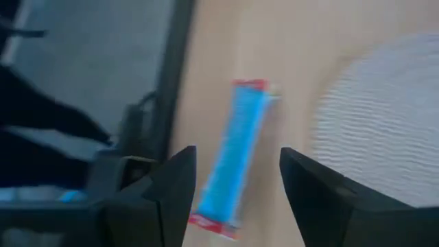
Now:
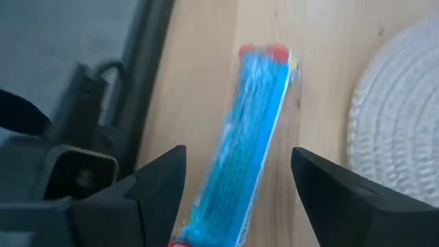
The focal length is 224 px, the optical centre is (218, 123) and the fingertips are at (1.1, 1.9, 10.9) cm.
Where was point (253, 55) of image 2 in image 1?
[243, 87]
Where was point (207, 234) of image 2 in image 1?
[212, 208]
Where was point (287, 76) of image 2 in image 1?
[267, 102]
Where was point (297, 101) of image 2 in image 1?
[275, 118]
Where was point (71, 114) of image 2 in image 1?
[127, 137]
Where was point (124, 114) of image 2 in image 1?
[158, 128]
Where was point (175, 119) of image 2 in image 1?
[192, 128]
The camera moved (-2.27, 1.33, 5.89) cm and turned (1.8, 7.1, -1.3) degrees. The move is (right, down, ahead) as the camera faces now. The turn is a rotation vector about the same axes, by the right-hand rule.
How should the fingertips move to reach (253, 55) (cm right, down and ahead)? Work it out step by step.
Match in image 1: (243, 87)
Lens distortion: small
With the camera's turn undone = (243, 87) rotated by (-1.8, -7.1, 1.3) degrees = (216, 95)
Parallax in y = 95 - 55 = 40 px
Pixels from centre = 95 - 123 = -28 px
Depth = (focal length * move down - pixels from centre * move ahead) / parallax = (224 * 1.33 - (-28) * 5.89) / 40 = (297.92 - (-164.92)) / 40 = 462.84 / 40 = 11.6 cm
Right of the camera = (x - centre x) * depth / focal length = (253 - 218) * 11.6 / 224 = 1.8 cm
Down from the camera = (y - centre y) * depth / focal length = (55 - 123) * 11.6 / 224 = -3.5 cm
Offset = (right, down, depth) - fingertips = (1.8, -3.5, 11.6) - (1.1, 1.9, 10.9) = (0.7, -5.4, 0.7) cm
Would the fingertips close on that exact spot? no
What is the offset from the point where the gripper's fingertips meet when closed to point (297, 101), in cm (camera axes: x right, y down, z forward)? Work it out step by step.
Match in image 1: (275, 118)
Lens distortion: small
With the camera's turn undone = (275, 118) rotated by (-1.8, -7.1, 1.3) degrees = (246, 126)
Parallax in x = 246 - 297 = -51 px
Pixels from centre = 246 - 218 = 28 px
Depth = (focal length * move right - pixels from centre * move ahead) / parallax = (224 * (-2.27) - 28 * 5.89) / (-51) = (-508.48 - 164.92) / (-51) = -673.4 / (-51) = 13.2 cm
Right of the camera = (x - centre x) * depth / focal length = (297 - 218) * 13.2 / 224 = 4.7 cm
Down from the camera = (y - centre y) * depth / focal length = (101 - 123) * 13.2 / 224 = -1.3 cm
Offset = (right, down, depth) - fingertips = (4.7, -1.3, 13.2) - (1.1, 1.9, 10.9) = (3.6, -3.2, 2.3) cm
Would the fingertips close on that exact spot? no
